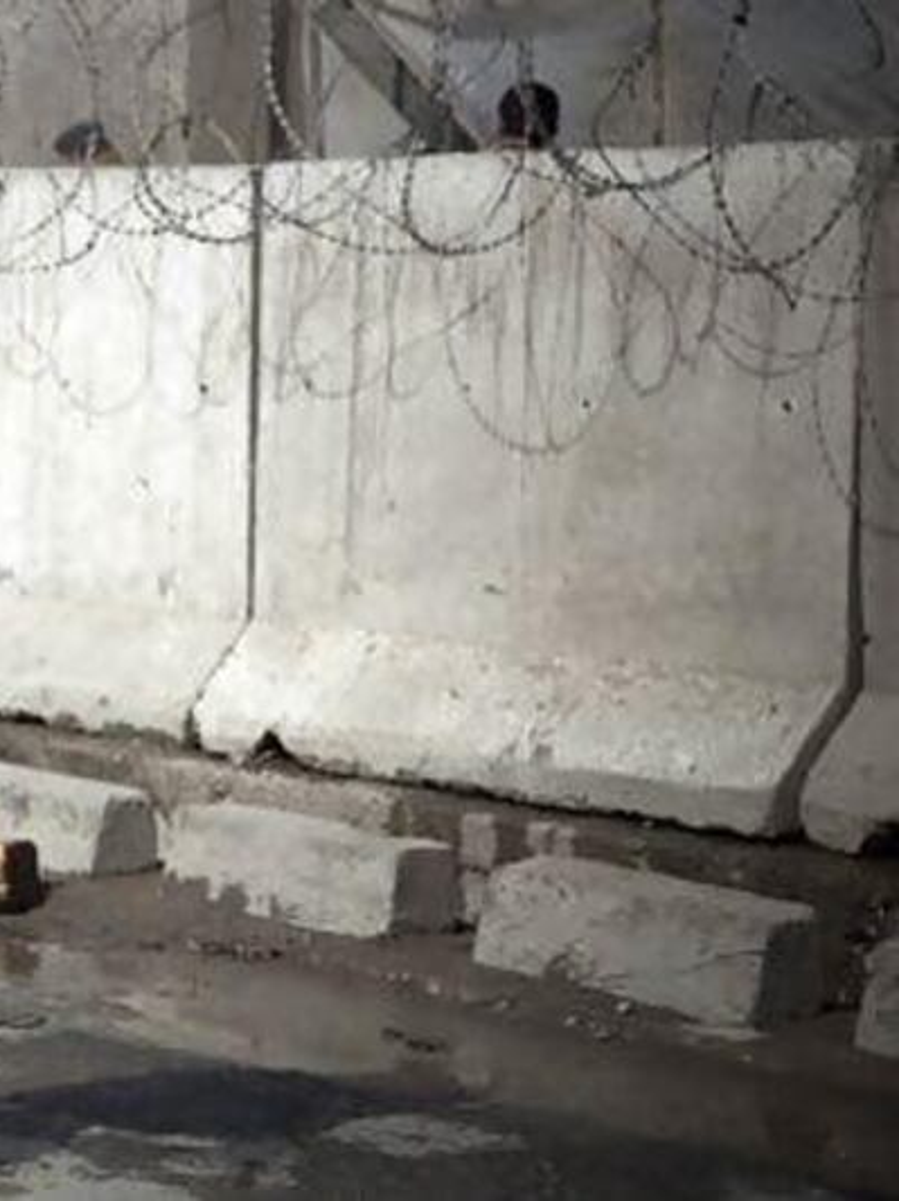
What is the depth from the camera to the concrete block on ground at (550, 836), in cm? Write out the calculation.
Edge pixels: (524, 838), (576, 838)
Physical size across the line of sight ~ 12.1 cm
Size in pixels = 576 - 524 = 52 px
Focal length ~ 3300 px
Depth = focal length * physical size / size in pixels = 3300 * 12.1 / 52 = 767.9 cm
